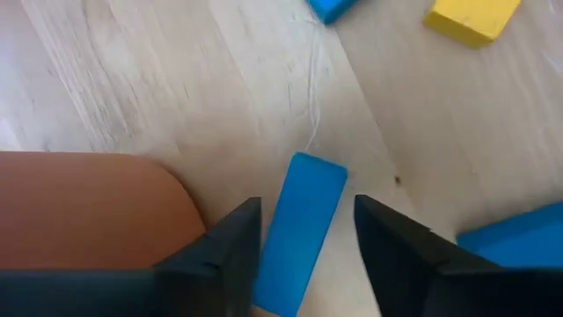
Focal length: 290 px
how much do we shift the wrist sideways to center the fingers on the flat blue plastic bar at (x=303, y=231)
2 mm to the left

